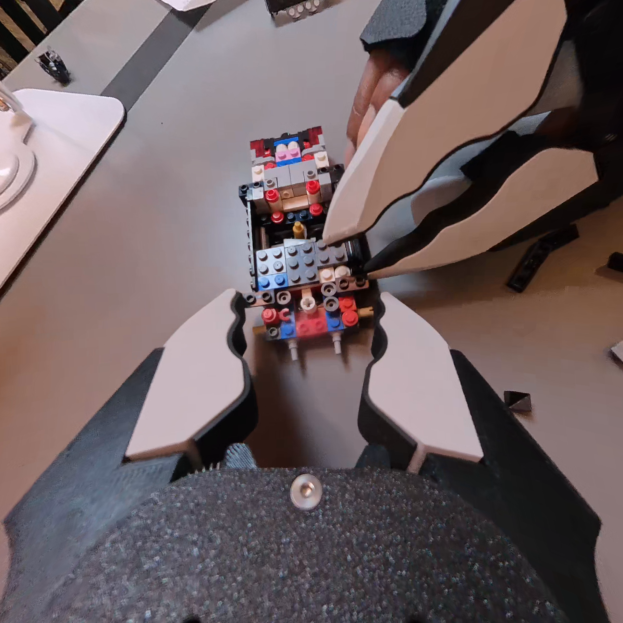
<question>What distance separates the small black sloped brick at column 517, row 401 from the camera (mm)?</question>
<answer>The depth is 120 mm.</answer>
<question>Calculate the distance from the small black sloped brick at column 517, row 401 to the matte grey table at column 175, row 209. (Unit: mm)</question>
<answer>I'd say 239 mm.</answer>
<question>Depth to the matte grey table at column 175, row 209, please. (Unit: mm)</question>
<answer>Depth: 193 mm.</answer>
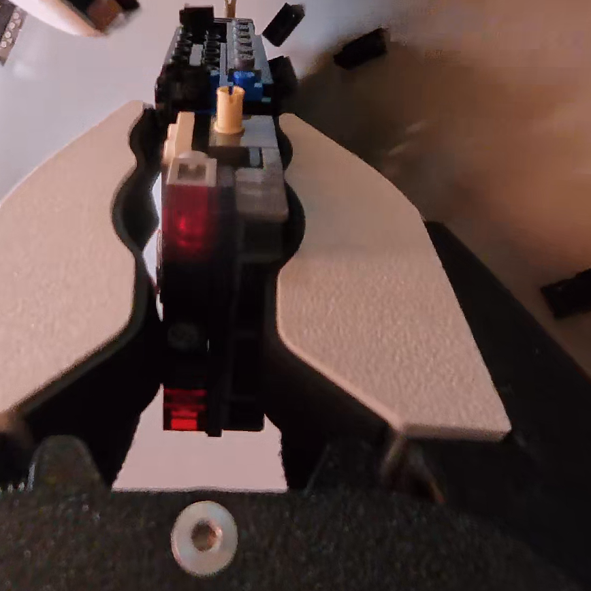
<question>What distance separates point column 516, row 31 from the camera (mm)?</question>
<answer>The depth is 152 mm.</answer>
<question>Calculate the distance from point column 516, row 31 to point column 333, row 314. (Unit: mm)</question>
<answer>I'd say 120 mm.</answer>
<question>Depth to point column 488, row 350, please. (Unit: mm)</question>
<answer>Depth: 79 mm.</answer>
